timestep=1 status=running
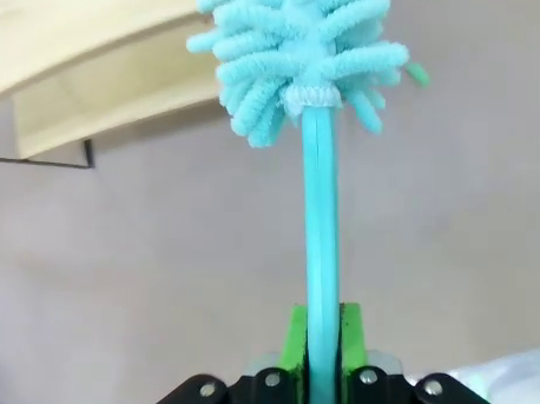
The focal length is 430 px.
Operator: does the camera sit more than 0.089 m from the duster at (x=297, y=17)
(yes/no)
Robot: yes
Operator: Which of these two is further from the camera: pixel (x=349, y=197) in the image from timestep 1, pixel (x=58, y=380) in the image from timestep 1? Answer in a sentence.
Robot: As for pixel (x=349, y=197) in the image from timestep 1 and pixel (x=58, y=380) in the image from timestep 1, the farther away is pixel (x=58, y=380) in the image from timestep 1.
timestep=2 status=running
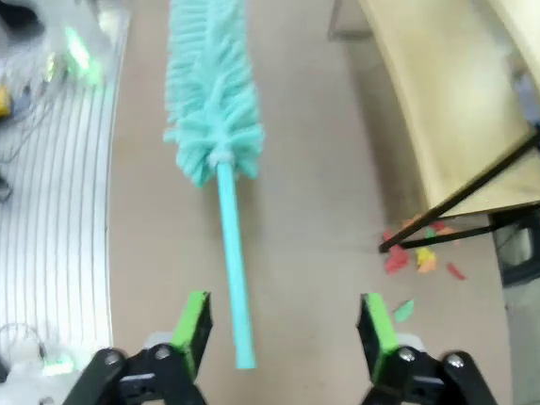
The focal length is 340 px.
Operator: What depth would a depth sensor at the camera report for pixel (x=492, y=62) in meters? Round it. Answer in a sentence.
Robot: Relative to the camera, pixel (x=492, y=62) sits at a depth of 0.38 m.
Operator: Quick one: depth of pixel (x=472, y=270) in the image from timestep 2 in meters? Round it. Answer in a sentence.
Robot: The distance from the camera to pixel (x=472, y=270) in the image from timestep 2 is 0.46 m.
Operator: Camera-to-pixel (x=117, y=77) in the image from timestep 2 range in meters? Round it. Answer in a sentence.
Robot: Relative to the camera, pixel (x=117, y=77) in the image from timestep 2 sits at a depth of 0.73 m.
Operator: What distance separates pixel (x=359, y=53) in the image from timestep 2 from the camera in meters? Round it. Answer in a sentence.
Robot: From the lens, pixel (x=359, y=53) in the image from timestep 2 is about 0.57 m away.
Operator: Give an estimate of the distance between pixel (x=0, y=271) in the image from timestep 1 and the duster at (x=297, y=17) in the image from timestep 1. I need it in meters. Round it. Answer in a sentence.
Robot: Measured point to point, pixel (x=0, y=271) in the image from timestep 1 and the duster at (x=297, y=17) in the image from timestep 1 are 0.76 m apart.
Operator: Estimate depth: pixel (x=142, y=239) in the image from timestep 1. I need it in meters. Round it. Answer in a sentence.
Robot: From the look of it, pixel (x=142, y=239) in the image from timestep 1 is 0.60 m from the camera.
